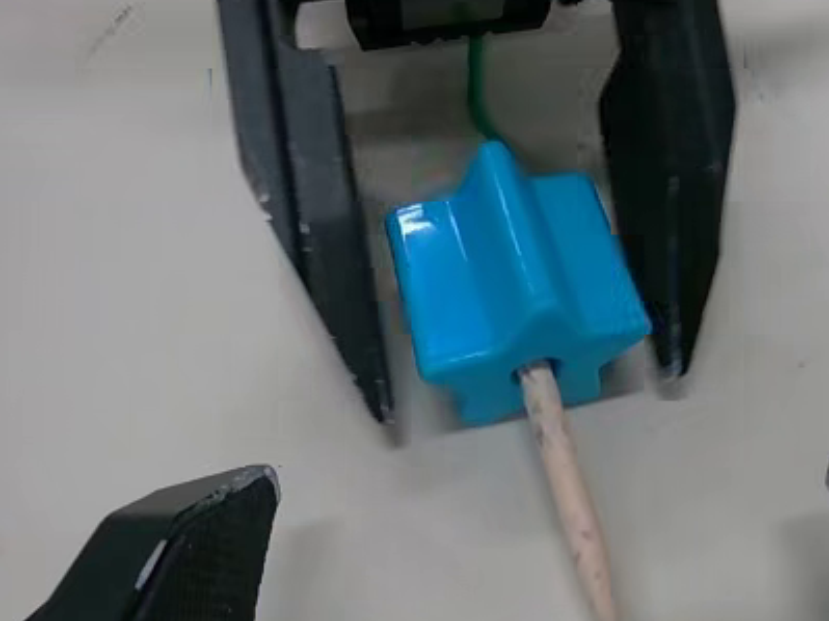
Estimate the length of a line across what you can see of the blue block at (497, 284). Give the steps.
Actual size ≈ 3.3 cm
Edge pixels: (407, 319), (616, 239)
Size in pixels = √((616 - 407)² + (319 - 239)²) = 224 px
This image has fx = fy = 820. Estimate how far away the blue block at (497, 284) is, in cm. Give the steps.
Distance from the camera = focal length · actual size / size in pixels = 820 · 3.3 / 224 = 12.1 cm
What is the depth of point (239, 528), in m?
0.09
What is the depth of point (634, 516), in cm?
12.3
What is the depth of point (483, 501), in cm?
12.5
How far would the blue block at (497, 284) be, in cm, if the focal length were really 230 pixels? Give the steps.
Distance from the camera = focal length · actual size / size in pixels = 230 · 3.3 / 224 = 3.4 cm
